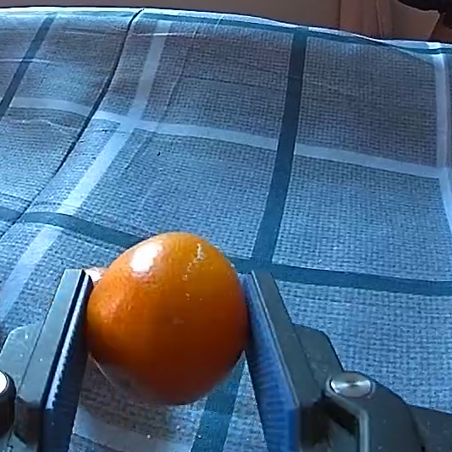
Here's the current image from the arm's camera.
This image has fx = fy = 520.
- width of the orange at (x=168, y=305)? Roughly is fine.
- 35 millimetres
